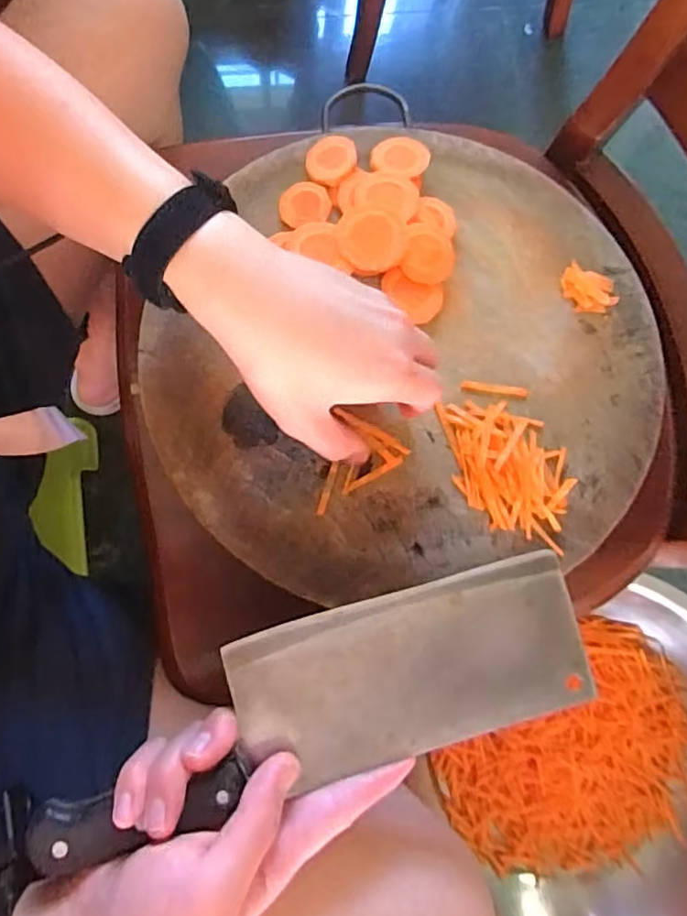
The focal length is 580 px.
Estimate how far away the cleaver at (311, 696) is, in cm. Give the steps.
Endpoints: (26, 829), (582, 640)
True size: about 29.7 cm
Apparent size = sqrt((582 - 26)^2 + (829 - 640)^2) = 587 px
Depth = focal length * true size / apparent size = 580 * 29.7 / 587 = 29.3 cm
